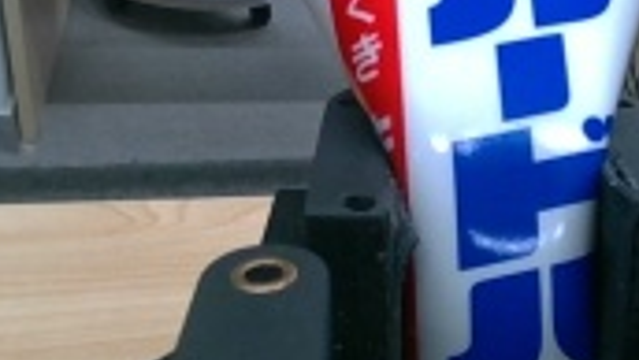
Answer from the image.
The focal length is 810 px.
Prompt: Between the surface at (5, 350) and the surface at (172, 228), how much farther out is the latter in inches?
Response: 2.8 inches

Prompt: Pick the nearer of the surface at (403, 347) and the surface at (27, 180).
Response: the surface at (403, 347)

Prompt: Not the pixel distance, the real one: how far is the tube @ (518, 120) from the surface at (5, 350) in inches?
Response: 12.6 inches

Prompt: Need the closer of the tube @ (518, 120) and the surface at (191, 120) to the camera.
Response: the tube @ (518, 120)

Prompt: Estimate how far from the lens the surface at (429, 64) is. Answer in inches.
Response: 3.3 inches

